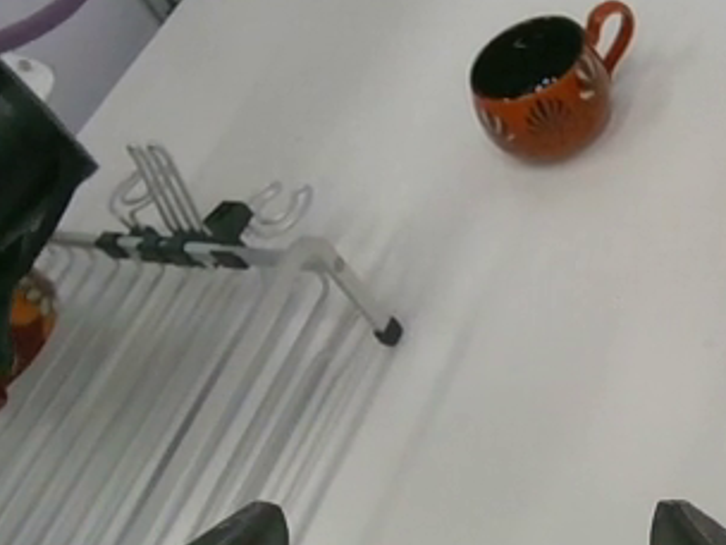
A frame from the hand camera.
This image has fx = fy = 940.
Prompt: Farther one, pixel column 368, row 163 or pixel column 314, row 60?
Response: Pixel column 314, row 60

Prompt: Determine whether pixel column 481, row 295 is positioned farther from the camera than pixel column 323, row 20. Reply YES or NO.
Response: NO

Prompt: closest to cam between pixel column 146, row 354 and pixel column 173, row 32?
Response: Pixel column 146, row 354

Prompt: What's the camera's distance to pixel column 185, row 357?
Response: 0.631 meters

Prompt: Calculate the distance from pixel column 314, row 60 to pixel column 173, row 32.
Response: 0.213 meters

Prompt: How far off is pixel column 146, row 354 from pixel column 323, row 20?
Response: 0.340 meters

